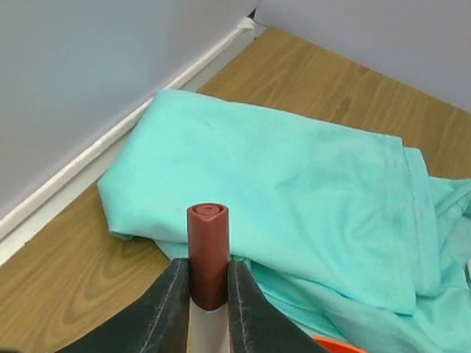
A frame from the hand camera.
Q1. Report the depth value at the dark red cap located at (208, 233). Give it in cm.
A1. 14.0 centimetres

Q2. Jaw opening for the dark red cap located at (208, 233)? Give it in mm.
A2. 12 millimetres

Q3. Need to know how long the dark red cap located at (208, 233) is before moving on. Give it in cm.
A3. 3.2 centimetres

